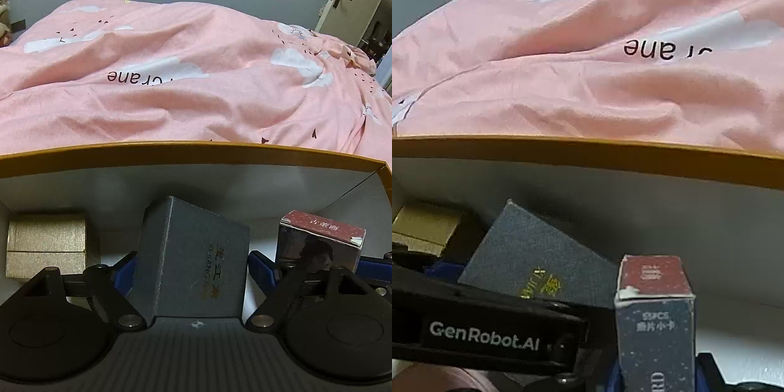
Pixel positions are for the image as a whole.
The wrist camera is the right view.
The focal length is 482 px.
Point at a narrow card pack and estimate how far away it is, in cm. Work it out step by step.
Position in the image: (660, 367)
Opposite edges: (620, 368), (694, 367)
Span in the image = √((694 − 620)² + (368 − 367)²) = 74 px
Physical span ≈ 1.8 cm
Depth = focal length × physical span / span in the image = 482 × 1.8 / 74 = 11.7 cm
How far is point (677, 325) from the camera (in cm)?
11.1
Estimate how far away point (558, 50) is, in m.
0.43
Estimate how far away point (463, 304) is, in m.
0.13
